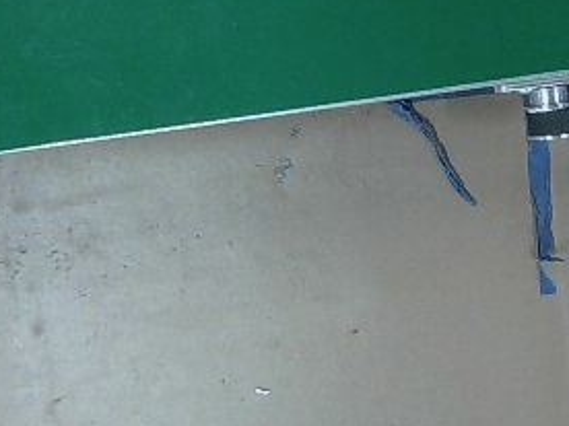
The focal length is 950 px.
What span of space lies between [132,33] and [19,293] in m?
0.163

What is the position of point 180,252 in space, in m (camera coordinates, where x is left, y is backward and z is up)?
(0.049, -0.461, -0.018)

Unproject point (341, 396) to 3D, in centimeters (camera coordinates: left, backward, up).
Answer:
(-2.7, -46.3, -8.7)

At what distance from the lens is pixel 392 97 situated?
0.361 meters

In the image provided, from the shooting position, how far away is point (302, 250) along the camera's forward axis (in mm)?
453

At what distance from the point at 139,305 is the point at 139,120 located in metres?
0.123

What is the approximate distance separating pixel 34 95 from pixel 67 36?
27 millimetres

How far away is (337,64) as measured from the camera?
0.362m

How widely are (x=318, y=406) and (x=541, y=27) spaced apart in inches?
8.46

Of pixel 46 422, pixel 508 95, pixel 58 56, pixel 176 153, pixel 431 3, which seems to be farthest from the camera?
pixel 46 422

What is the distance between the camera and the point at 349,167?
0.442 metres

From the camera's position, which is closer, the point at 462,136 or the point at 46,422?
the point at 462,136

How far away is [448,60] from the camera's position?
0.355 metres

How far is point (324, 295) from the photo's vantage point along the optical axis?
0.455m

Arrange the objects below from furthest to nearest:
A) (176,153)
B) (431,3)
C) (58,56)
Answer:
(176,153) > (58,56) > (431,3)

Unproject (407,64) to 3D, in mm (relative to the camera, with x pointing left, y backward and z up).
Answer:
(-46, -358, 56)

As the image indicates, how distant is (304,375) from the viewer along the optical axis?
1.521 ft

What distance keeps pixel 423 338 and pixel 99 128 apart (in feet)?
0.594

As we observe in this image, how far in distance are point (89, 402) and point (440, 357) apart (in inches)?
6.70

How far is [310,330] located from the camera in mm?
459

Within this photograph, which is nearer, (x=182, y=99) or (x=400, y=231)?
(x=182, y=99)

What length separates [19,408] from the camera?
486mm
